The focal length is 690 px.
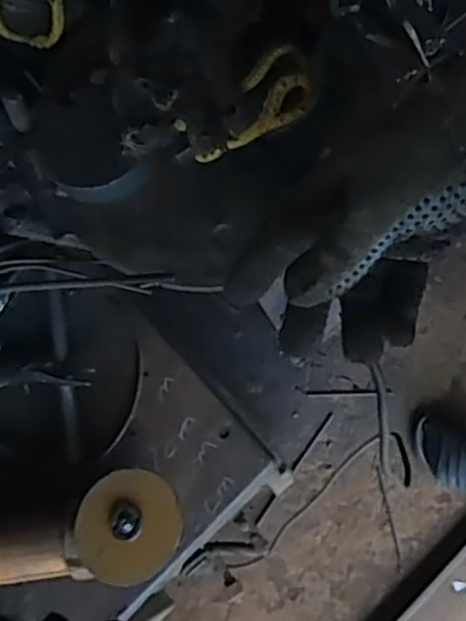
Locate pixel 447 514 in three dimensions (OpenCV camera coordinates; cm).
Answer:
(36.5, 34.3, 119.8)

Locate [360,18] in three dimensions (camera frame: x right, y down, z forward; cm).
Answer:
(18.6, -42.6, 95.3)

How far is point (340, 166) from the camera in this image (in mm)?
303

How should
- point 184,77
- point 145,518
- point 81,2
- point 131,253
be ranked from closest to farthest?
point 184,77 → point 131,253 → point 81,2 → point 145,518

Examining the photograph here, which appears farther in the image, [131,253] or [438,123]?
[131,253]

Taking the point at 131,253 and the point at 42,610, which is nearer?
the point at 131,253

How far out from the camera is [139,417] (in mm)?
771

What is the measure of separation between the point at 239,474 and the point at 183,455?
6.4 centimetres

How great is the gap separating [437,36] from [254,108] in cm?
70.4

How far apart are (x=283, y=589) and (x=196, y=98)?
40.76 inches

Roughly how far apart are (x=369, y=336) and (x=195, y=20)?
7.35 inches

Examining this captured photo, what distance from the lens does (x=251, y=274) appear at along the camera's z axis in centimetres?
35.4

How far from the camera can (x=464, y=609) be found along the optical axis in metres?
1.178

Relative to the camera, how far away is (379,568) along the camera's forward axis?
46.86 inches

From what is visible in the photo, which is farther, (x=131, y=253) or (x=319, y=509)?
(x=319, y=509)

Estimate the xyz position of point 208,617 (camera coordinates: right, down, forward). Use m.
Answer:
(-0.035, 0.494, 1.211)

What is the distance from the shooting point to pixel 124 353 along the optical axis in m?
0.786

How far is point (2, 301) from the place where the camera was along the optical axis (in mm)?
828

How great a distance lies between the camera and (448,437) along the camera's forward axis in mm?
1189

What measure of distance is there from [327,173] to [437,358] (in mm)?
997

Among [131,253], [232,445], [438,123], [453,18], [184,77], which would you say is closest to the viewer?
[438,123]

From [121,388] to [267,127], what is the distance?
45.9cm

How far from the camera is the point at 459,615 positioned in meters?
1.178
